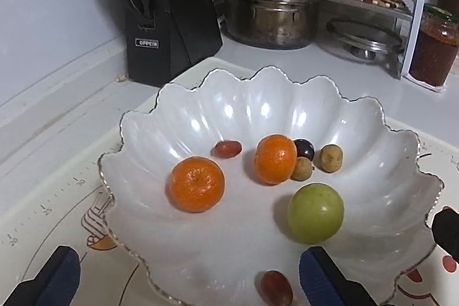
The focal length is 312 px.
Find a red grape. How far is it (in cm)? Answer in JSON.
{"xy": [226, 149], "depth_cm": 31.7}
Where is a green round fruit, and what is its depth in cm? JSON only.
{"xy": [315, 212], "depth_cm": 22.2}
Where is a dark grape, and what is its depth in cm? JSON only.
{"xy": [303, 148], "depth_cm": 30.0}
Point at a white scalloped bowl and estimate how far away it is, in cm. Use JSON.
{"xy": [259, 105], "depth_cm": 34.1}
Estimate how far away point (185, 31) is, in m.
0.428
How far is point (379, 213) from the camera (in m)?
0.245
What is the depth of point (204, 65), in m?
0.482
